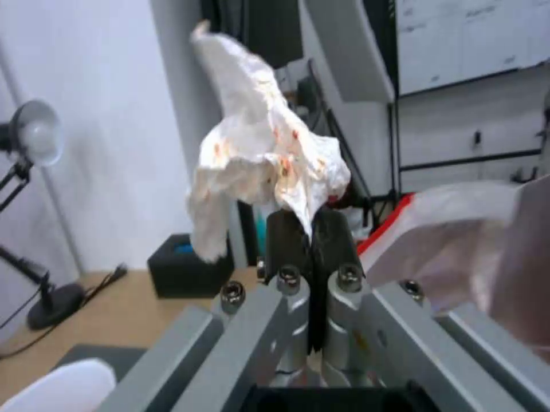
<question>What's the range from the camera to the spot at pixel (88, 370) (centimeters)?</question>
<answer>48.7</answer>
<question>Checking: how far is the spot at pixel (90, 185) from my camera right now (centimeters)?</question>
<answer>89.7</answer>
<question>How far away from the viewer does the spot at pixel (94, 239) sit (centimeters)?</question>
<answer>97.0</answer>
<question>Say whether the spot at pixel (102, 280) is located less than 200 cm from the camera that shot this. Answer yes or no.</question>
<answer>yes</answer>
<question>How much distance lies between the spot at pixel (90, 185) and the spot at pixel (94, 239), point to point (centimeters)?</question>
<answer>16.0</answer>
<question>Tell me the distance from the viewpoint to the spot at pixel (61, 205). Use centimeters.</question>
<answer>95.7</answer>
